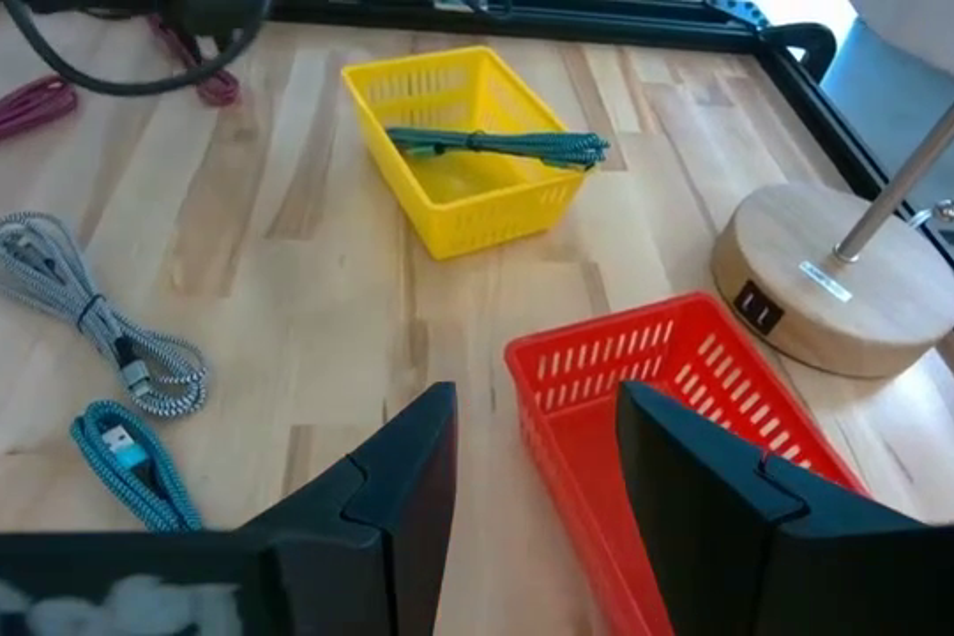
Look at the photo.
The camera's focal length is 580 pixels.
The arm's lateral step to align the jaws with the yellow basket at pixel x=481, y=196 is 19 mm left.
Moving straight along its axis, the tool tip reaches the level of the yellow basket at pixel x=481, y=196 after 227 mm.
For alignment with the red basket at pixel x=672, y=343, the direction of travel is right.
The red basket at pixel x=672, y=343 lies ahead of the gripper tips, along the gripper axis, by 172 mm.
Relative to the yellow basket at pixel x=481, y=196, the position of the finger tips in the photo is lower.
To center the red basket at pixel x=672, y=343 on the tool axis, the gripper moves 79 mm right and 60 mm down.
